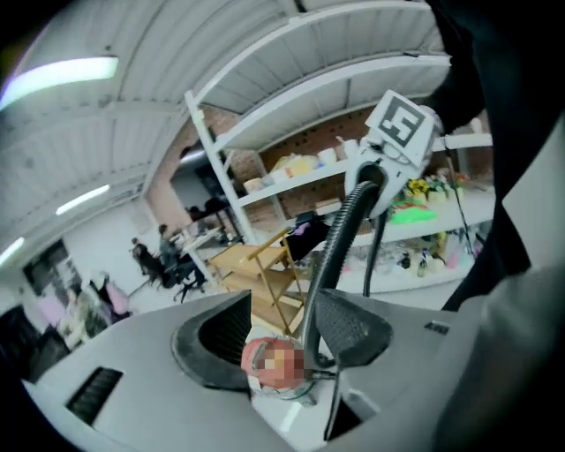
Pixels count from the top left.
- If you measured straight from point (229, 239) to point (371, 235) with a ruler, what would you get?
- They're about 4.7ft apart.
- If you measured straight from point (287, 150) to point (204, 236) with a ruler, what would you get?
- They're about 5.5ft apart.
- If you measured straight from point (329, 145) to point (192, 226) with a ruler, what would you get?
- They're about 7.5ft apart.
